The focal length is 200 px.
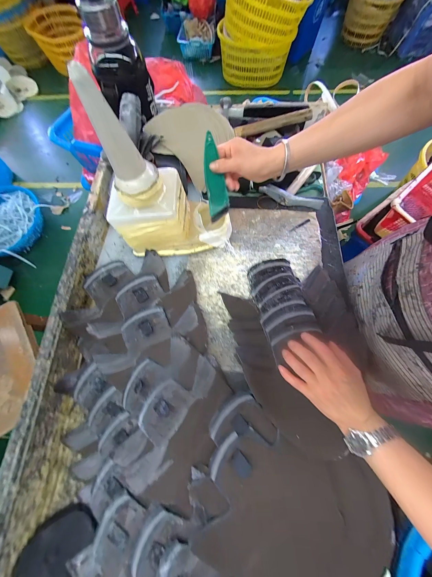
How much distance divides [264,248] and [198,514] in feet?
1.46

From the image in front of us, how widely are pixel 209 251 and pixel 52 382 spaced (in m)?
0.36

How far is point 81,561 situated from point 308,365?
436 mm

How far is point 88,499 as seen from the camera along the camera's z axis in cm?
32.4

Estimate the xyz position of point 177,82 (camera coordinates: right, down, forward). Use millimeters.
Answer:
(-148, -782, 768)

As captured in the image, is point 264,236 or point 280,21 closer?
point 264,236

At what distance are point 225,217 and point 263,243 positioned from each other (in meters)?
0.10

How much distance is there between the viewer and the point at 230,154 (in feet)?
1.15

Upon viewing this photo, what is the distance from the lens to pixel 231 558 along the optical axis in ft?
0.87

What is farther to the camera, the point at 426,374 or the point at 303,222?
the point at 303,222

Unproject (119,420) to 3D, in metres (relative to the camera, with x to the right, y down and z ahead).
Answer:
(-0.168, 0.229, 0.351)

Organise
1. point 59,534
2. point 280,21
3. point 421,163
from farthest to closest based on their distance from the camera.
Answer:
1. point 280,21
2. point 421,163
3. point 59,534

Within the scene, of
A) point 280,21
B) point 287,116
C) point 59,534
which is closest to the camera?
point 59,534

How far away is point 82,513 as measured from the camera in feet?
1.04

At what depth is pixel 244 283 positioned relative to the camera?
0.40 meters

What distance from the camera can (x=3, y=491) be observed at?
0.28 m

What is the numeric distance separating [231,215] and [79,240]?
31.8cm

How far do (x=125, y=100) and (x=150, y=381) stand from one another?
0.53 meters

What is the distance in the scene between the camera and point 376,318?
346 millimetres

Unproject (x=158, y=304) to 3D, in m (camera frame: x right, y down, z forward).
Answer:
(-0.113, 0.032, 0.396)

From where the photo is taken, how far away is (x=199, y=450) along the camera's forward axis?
31.1cm

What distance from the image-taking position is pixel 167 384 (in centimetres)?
33.8

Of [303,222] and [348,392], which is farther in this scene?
[303,222]
